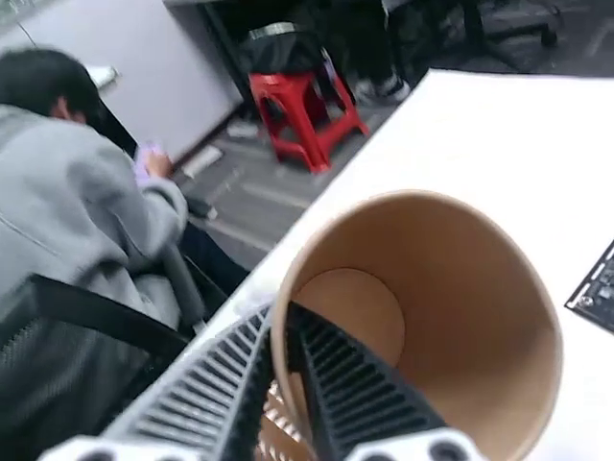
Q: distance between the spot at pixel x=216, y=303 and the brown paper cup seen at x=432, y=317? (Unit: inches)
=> Looks like 34 inches.
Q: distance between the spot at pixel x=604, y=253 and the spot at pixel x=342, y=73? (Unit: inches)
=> Looks like 67 inches.
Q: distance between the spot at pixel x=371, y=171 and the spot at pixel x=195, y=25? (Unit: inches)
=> Looks like 76 inches.
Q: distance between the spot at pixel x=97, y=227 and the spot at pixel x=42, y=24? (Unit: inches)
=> Looks like 57 inches.
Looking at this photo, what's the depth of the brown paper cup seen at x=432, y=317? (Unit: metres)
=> 0.17 metres, roughly.
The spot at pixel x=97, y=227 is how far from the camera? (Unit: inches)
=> I'd say 29 inches.
